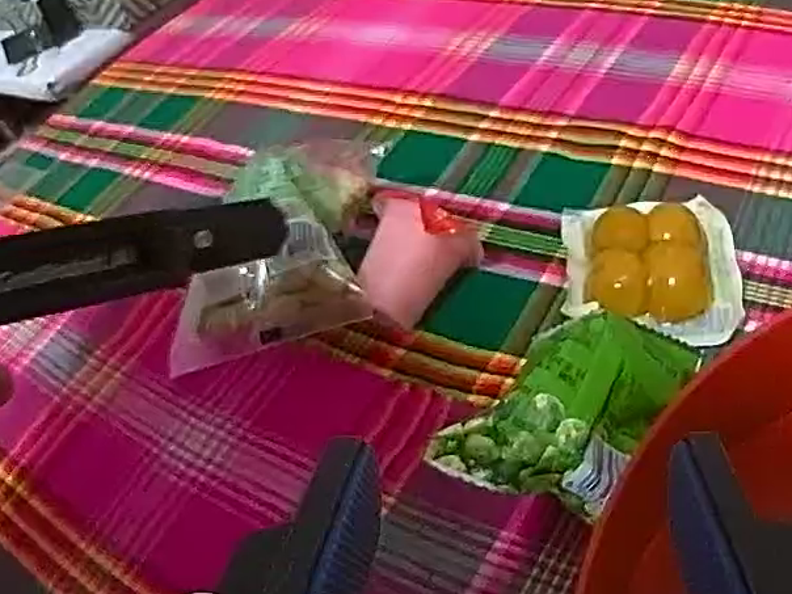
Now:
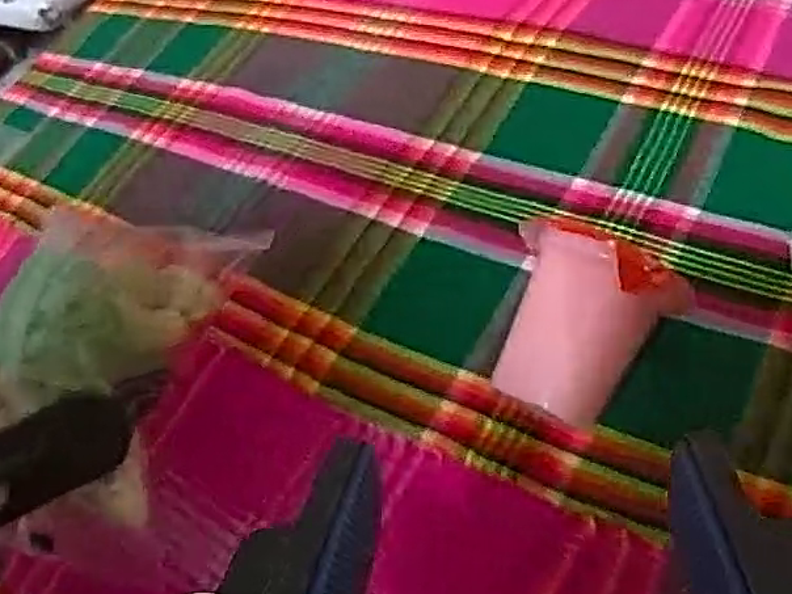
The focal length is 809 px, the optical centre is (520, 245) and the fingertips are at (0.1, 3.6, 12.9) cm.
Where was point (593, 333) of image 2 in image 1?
[411, 261]
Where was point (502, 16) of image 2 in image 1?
[398, 85]
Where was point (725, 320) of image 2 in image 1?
[514, 270]
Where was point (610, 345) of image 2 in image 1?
[423, 271]
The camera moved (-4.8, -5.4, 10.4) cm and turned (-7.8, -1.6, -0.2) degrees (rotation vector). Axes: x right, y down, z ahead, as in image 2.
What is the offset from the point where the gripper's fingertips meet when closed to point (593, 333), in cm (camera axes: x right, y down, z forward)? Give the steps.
Same point in image 1: (411, 261)
Lens distortion: small
Without the rotation = (411, 261) rotated by (7.8, 1.6, 0.2) degrees = (433, 150)
Parallax in y = 150 - 333 = -183 px
Pixels from centre = 150 - 245 = -95 px
Depth = (focal length · move down - pixels from centre · move ahead) / parallax = (809 · (-5.4) - (-95) · 10.4) / (-183) = (-4368.6 - (-988)) / (-183) = -3380.6 / (-183) = 18.5 cm
Right of the camera = (x - centre x) · depth / focal length = (593 - 520) · 18.5 / 809 = 1.7 cm
Down from the camera = (y - centre y) · depth / focal length = (333 - 245) · 18.5 / 809 = 2.0 cm
Offset = (right, down, depth) - fingertips = (1.7, 2.0, 18.5) - (0.1, 3.6, 12.9) = (1.6, -1.6, 5.6) cm
Is that point where the fingertips would close? no
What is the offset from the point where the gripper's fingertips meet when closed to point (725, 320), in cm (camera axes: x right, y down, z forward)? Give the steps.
Same point in image 1: (514, 270)
Lens distortion: small
Without the rotation = (514, 270) rotated by (7.8, 1.6, 0.2) degrees = (537, 160)
Parallax in x = 537 - 725 = -188 px
Pixels from centre = 537 - 520 = 17 px
Depth = (focal length · move right - pixels from centre · move ahead) / parallax = (809 · (-4.8) - 17 · 10.4) / (-188) = (-3883.2 - 176.8) / (-188) = -4060 / (-188) = 21.6 cm
Right of the camera ≈ 5.6 cm
Down from the camera ≈ 2.1 cm
Offset = (right, down, depth) - fingertips = (5.6, 2.1, 21.6) - (0.1, 3.6, 12.9) = (5.5, -1.5, 8.7) cm
Is that point where the fingertips would close? no
